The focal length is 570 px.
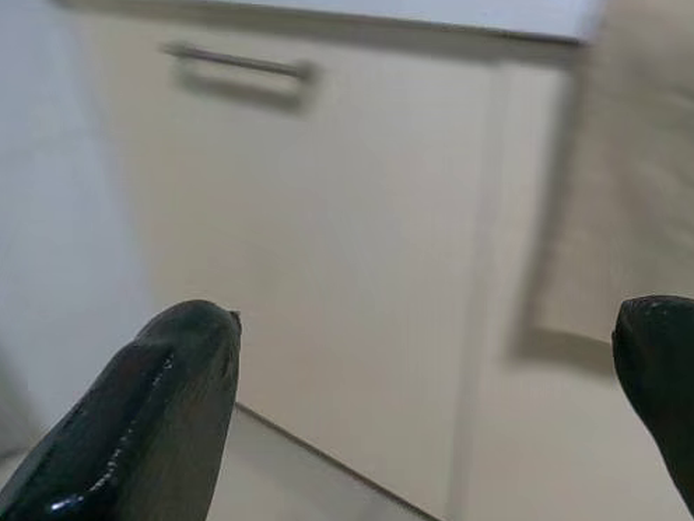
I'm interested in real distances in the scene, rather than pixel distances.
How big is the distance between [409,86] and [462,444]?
0.438 meters

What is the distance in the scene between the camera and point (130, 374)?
71 millimetres

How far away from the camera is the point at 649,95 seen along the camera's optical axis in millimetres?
369

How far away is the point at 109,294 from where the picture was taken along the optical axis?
936mm

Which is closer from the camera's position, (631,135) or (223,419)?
(223,419)

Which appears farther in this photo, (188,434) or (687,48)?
(687,48)

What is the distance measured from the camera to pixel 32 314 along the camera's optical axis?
86.7 centimetres

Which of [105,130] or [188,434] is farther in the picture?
[105,130]

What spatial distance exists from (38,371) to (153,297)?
204 millimetres

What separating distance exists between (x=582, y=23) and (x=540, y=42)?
0.034 m

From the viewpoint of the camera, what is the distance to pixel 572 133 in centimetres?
42.4

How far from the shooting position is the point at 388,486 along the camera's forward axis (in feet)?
2.823

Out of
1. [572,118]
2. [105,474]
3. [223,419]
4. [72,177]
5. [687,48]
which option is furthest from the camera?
[72,177]

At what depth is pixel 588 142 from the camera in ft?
1.370

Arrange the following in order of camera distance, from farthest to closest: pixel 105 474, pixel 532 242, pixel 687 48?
pixel 532 242 > pixel 687 48 > pixel 105 474

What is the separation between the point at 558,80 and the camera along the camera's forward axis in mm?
415

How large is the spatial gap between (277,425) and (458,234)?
0.610 m

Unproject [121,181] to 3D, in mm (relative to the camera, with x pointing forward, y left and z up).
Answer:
(896, 348, 122)

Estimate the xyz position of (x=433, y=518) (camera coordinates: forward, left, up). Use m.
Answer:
(0.867, -0.136, -0.407)

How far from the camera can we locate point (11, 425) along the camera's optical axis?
1007 millimetres

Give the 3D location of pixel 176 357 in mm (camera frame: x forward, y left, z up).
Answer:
(75, 22, -13)

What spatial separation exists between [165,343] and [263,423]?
3.461ft

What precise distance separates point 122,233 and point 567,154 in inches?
28.27
